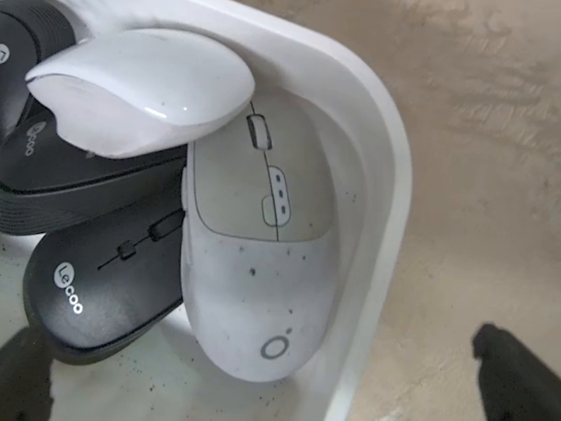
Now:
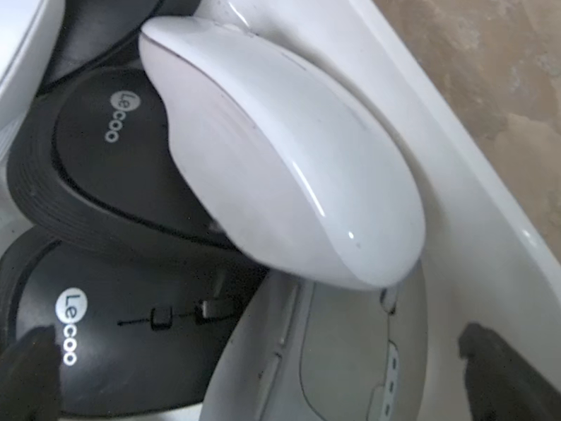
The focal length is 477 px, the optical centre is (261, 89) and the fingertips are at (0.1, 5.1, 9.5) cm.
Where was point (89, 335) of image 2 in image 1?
[84, 288]
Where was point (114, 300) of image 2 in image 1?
[93, 257]
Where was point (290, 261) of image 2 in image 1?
[139, 144]
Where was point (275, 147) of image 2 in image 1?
[101, 86]
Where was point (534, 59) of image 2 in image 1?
out of view
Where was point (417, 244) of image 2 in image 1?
[243, 89]
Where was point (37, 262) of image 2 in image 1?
[36, 263]
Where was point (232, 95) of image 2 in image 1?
[69, 74]
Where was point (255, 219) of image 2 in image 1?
[110, 134]
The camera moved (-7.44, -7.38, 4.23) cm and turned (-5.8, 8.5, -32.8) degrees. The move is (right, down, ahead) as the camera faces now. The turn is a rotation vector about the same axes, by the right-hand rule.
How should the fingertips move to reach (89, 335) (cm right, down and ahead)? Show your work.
Match in image 1: (84, 288)
Lens distortion: small
With the camera's turn undone = (84, 288) rotated by (5.8, -8.5, 32.8) degrees = (-66, 97)
Shift in y = 97 - 335 = -238 px
Pixels from centre = 97 - 89 = 8 px
Depth = (focal length * move down - pixels from centre * move ahead) / shift = (477 * (-7.38) - 8 * 4.23) / (-238) = (-3520.26 - 33.84) / (-238) = -3554.1 / (-238) = 14.9 cm
Right of the camera: about -5.4 cm
Down from the camera: about 7.2 cm
From the fingertips = (right, down, depth) - fingertips = (-5.4, 7.2, 14.9) - (0.1, 5.1, 9.5) = (-5.5, 2.1, 5.4) cm
Between the fingers? no
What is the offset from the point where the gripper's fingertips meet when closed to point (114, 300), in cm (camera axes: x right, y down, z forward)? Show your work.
Match in image 1: (93, 257)
Lens distortion: small
With the camera's turn undone = (93, 257) rotated by (5.8, -8.5, 32.8) degrees = (-40, 74)
Shift in y = 74 - 300 = -226 px
Pixels from centre = 74 - 89 = -15 px
Depth = (focal length * move down - pixels from centre * move ahead) / shift = (477 * (-7.38) - (-15) * 4.23) / (-226) = (-3520.26 - (-63.45)) / (-226) = -3456.81 / (-226) = 15.3 cm
Right of the camera: about -4.7 cm
Down from the camera: about 6.3 cm
From the fingertips = (right, down, depth) - fingertips = (-4.7, 6.3, 15.3) - (0.1, 5.1, 9.5) = (-4.8, 1.2, 5.8) cm
Between the fingers? no
